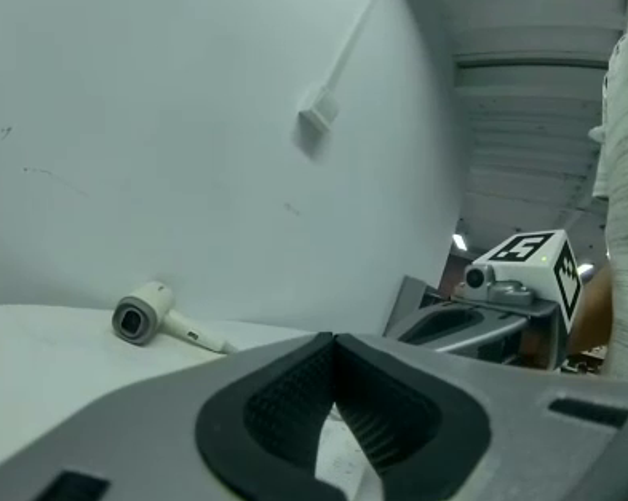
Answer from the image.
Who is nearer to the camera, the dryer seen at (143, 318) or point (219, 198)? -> the dryer seen at (143, 318)
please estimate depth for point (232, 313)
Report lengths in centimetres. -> 57.1 centimeters
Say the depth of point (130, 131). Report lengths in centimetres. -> 32.4 centimeters
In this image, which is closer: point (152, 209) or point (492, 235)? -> point (152, 209)
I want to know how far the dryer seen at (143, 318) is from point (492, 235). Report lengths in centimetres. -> 475.6 centimeters
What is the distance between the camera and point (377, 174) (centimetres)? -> 87.6 centimeters
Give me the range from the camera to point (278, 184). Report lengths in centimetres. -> 57.0 centimeters
